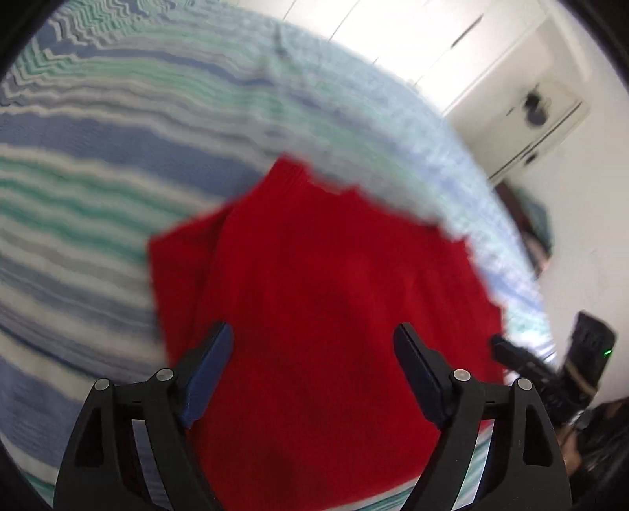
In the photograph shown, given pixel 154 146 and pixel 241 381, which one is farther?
pixel 154 146

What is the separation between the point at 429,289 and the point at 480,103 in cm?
289.0

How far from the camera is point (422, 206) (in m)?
0.296

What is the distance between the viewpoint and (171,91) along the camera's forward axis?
170 mm

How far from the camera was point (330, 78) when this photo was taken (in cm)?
40.6

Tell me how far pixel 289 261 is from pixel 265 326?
0.046m

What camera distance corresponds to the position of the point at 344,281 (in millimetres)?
167

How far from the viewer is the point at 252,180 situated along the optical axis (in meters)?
0.173

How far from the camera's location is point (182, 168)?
0.475ft

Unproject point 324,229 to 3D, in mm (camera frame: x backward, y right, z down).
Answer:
(-181, 8, -23)

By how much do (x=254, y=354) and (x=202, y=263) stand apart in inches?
2.24

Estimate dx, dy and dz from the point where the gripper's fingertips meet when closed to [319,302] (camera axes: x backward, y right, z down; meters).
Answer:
(-0.020, 0.004, -0.008)

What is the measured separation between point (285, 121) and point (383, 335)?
23.1cm

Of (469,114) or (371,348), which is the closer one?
(371,348)

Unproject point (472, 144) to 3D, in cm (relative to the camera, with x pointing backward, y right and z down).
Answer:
(-224.7, 194.3, -141.4)

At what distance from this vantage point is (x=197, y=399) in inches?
2.44

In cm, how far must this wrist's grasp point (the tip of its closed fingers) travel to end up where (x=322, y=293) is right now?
2.8

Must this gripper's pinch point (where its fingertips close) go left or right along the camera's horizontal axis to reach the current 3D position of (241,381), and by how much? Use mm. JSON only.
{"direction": "left", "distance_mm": 36}

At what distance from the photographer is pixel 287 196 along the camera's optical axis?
17.6cm

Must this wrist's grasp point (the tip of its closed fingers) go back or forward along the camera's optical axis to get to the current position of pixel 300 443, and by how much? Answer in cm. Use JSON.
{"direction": "back", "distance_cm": 2.8}

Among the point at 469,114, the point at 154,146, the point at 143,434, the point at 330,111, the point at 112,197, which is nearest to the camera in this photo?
the point at 143,434

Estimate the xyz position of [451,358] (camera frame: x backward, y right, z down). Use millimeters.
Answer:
(-191, 132, 94)

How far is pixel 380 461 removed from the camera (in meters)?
0.112

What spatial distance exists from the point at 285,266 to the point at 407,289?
0.113 meters

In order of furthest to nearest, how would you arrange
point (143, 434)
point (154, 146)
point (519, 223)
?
point (519, 223), point (154, 146), point (143, 434)

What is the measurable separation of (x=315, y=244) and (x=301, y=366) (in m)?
0.084

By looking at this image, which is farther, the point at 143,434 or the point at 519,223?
the point at 519,223
